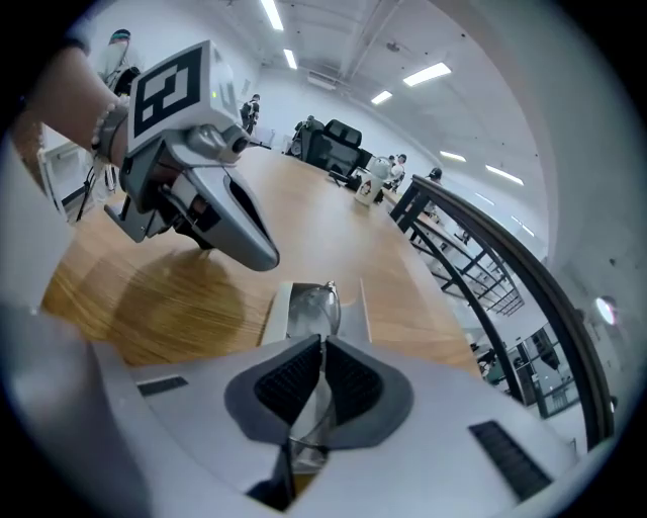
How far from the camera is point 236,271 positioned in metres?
0.161

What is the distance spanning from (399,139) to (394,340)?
6.321 metres

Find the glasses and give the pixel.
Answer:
(308,316)

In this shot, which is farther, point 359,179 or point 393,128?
point 393,128

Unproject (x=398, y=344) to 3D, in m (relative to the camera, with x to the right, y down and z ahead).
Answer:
(0.100, 0.117, 0.182)

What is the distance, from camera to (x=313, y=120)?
1.379 m

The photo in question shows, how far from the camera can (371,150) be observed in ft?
14.583

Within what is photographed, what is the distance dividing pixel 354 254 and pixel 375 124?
597.0cm

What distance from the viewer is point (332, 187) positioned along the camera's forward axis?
63.5 cm

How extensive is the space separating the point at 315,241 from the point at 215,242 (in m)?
0.187

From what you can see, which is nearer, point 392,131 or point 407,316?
point 407,316

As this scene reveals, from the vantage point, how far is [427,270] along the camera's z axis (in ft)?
1.379

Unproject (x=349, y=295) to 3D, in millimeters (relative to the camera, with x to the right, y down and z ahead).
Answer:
(32, 52, 212)

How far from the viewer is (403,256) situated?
1.349ft

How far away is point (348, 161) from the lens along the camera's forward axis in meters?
1.259

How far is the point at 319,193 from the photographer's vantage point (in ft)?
1.631

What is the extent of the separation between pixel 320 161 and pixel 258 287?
4.732ft

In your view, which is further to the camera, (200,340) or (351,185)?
(351,185)
